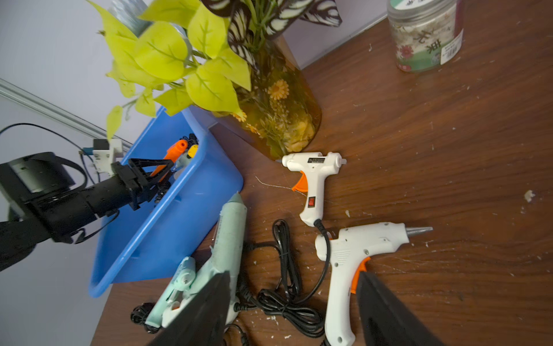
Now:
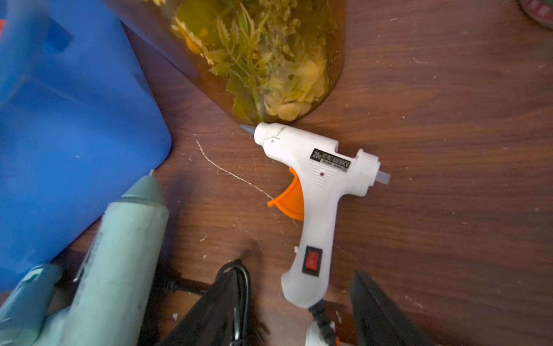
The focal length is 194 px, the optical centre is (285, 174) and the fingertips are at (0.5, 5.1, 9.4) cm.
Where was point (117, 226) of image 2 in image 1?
[228, 211]
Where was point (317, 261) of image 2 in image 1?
[313, 201]
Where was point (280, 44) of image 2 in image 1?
[283, 120]
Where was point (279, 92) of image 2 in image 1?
[290, 139]
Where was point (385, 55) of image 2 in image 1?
[340, 107]
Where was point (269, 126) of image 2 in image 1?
[288, 155]
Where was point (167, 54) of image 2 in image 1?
[243, 137]
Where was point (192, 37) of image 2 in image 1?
[252, 127]
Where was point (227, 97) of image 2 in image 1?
[267, 148]
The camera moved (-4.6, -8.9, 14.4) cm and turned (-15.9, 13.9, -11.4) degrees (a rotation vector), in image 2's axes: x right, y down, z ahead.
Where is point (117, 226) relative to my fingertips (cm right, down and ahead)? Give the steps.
Match in image 1: (228, 211)
Lens distortion: small
With the camera's turn undone = (228, 211) rotated by (15.9, -13.9, 11.4) degrees = (171, 140)
Shift in y = 140 − 226 = -86 px
Pixels from centre = 140 − 174 = -34 px
Depth = (focal length × move down − pixels from centre × move ahead) / shift = (194 × (-8.9) − (-34) × 14.4) / (-86) = (-1726.6 − (-489.6)) / (-86) = -1237 / (-86) = 14.4 cm
Right of the camera ≈ -12.6 cm
Down from the camera ≈ 3.6 cm
From the fingertips = (right, down, depth) − fingertips = (-12.6, 3.6, 14.4) − (0.5, 5.1, 9.4) = (-13.1, -1.5, 5.0) cm
Between the fingers? no
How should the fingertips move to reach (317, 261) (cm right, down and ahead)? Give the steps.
Match in image 1: (313, 201)
Lens distortion: small
With the camera's turn undone = (313, 201) rotated by (15.9, -13.9, 11.4) degrees = (265, 147)
Shift in y = 147 − 261 = -114 px
Pixels from centre = 147 − 174 = -27 px
Depth = (focal length × move down − pixels from centre × move ahead) / shift = (194 × (-8.9) − (-27) × 14.4) / (-114) = (-1726.6 − (-388.8)) / (-114) = -1337.8 / (-114) = 11.7 cm
Right of the camera ≈ 1.9 cm
Down from the camera ≈ 5.0 cm
From the fingertips = (right, down, depth) − fingertips = (1.9, 5.0, 11.7) − (0.5, 5.1, 9.4) = (1.4, -0.1, 2.3) cm
Between the fingers? no
